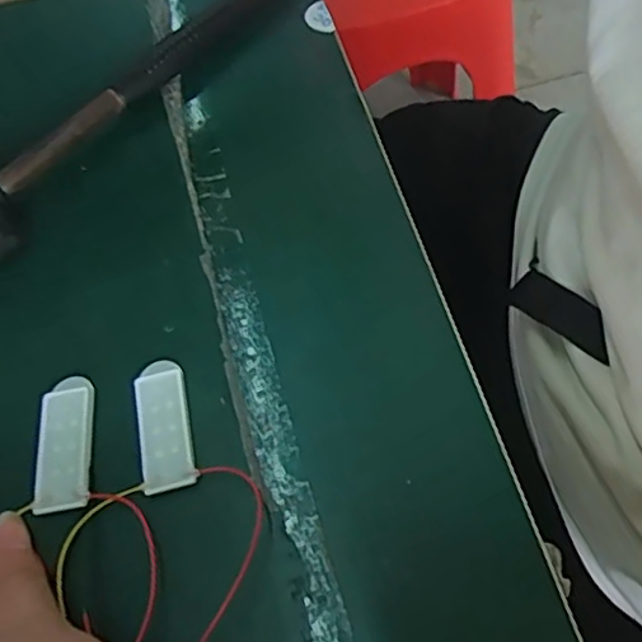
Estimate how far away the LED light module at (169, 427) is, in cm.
30.0
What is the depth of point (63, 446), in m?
0.294
